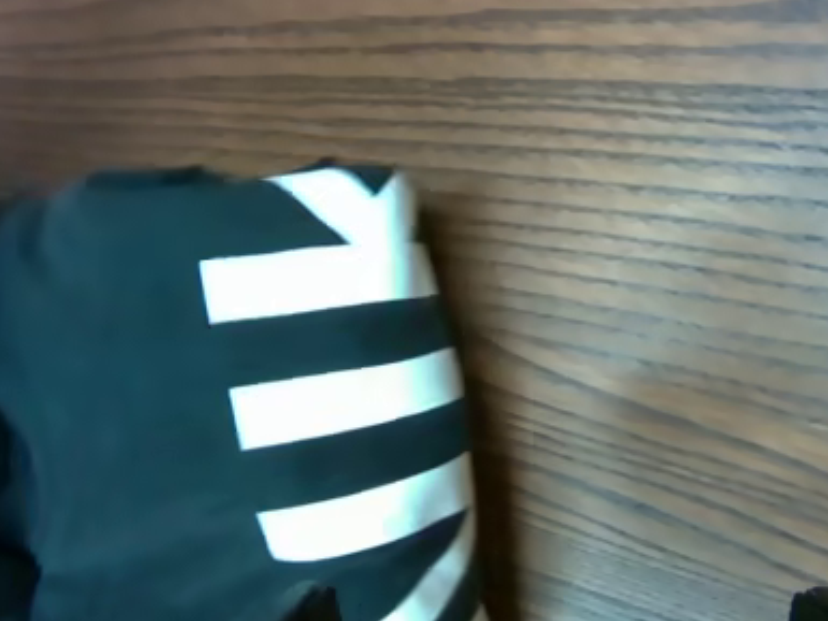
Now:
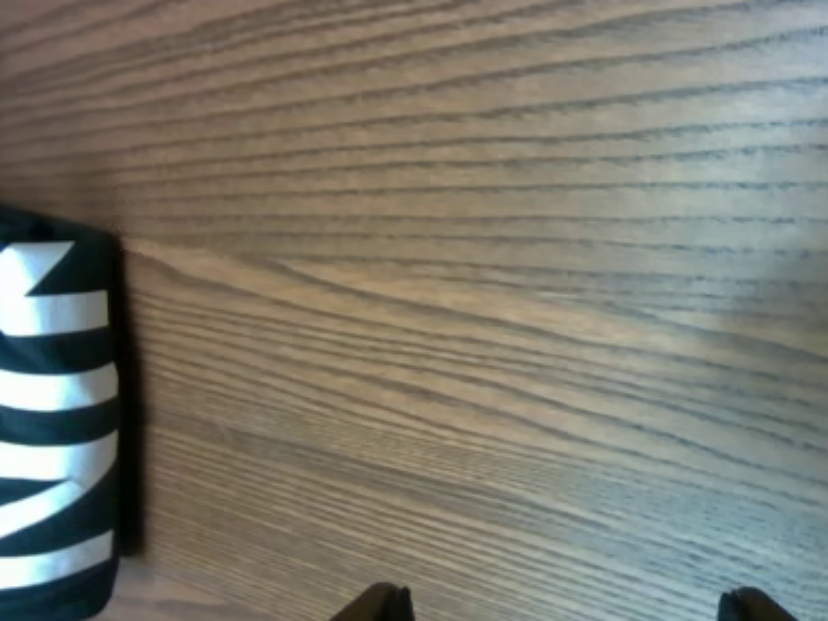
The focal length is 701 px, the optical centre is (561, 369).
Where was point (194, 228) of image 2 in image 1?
hidden
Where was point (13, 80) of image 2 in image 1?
[188, 81]
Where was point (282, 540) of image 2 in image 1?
out of view
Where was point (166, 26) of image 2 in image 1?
[418, 70]
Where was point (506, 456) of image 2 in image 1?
[720, 587]
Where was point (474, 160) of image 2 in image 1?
[763, 277]
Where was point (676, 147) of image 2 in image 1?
out of view
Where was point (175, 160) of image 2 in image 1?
hidden
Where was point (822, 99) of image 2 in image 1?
out of view
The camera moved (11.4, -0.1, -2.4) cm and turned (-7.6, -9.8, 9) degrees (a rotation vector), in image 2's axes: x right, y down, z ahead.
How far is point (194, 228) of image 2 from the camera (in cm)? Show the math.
Match in image 1: hidden, so can't triangulate
Depth by eye ~ 26.5 cm
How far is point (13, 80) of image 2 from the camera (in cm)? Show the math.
Match in image 1: (188, 81)
Lens distortion: small
Without the rotation = (188, 81) rotated by (7.6, 9.8, -9) degrees = (268, 47)
Shift in x = 268 - 13 = 255 px
Pixels from centre = 268 - 561 = -293 px
Depth = (focal length * move right - pixels from centre * move ahead) / shift = (701 * 11.4 - (-293) * (-2.4)) / 255 = (7991.4 - 703.2) / 255 = 7288.2 / 255 = 28.6 cm
